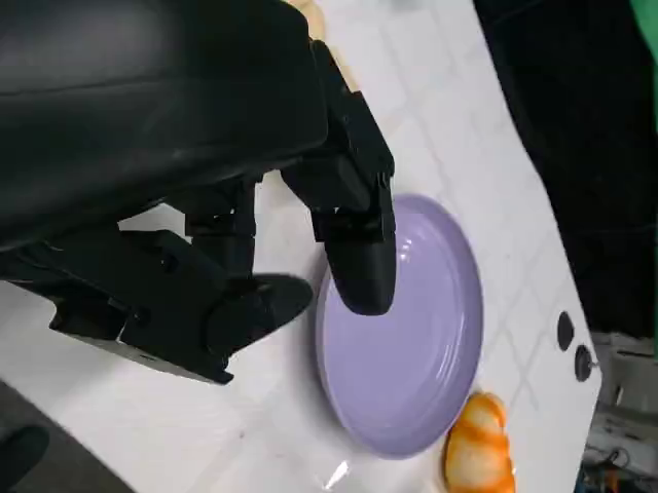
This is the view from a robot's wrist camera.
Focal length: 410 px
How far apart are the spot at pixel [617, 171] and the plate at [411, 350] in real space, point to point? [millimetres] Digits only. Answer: 667
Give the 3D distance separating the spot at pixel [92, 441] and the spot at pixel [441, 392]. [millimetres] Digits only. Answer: 270
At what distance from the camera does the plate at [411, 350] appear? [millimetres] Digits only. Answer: 343
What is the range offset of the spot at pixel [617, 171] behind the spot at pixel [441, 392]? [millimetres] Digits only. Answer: 401
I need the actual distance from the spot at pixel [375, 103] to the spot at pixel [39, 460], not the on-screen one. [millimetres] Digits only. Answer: 874
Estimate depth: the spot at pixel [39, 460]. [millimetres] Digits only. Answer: 739
